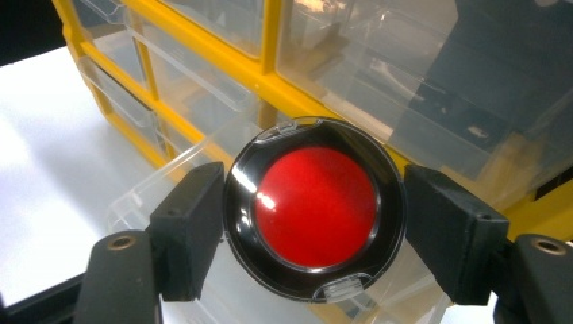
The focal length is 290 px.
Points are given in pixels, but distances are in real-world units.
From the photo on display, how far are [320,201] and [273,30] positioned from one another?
8.3 cm

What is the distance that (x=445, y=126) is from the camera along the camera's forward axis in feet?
0.35

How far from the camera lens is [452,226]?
0.233ft

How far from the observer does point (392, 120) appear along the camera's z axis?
0.393 feet

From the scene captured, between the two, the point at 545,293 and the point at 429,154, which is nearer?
the point at 545,293

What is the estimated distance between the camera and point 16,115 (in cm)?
37.3

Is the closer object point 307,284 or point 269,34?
point 307,284

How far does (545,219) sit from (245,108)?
0.427 ft

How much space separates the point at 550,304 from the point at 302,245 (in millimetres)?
50

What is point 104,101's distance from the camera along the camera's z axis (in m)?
0.35

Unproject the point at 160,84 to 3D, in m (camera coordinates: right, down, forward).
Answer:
(-0.102, -0.063, 0.238)

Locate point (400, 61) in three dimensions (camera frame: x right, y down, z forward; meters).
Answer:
(0.042, -0.037, 0.107)

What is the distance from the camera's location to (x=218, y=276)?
288mm

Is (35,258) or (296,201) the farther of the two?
(35,258)

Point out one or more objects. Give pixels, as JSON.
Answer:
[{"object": "clear lid", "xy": [314, 205]}]

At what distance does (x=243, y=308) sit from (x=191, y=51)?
22.6 centimetres

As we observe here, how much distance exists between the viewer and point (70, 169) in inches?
13.29

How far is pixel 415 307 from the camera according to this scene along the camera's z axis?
0.15 meters
